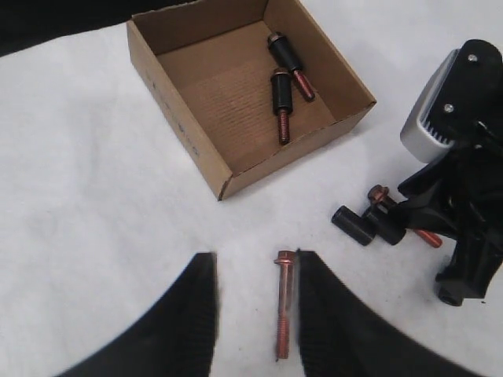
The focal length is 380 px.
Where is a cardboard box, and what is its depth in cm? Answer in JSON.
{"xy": [181, 118], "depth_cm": 29.7}
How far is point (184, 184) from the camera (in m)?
0.313
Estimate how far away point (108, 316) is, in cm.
26.6
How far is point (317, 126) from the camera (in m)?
0.362
